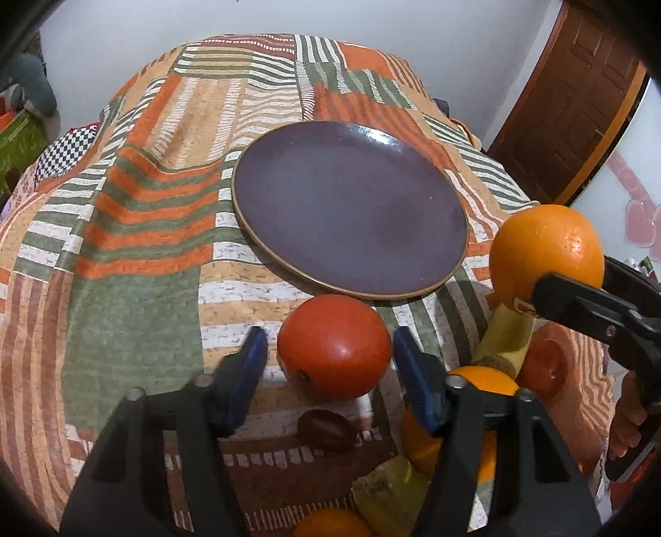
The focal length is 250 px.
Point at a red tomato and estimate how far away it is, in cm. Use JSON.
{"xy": [334, 348], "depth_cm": 9.3}
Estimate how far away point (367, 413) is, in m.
0.113
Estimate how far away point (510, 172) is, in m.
1.586
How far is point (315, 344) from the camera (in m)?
0.094
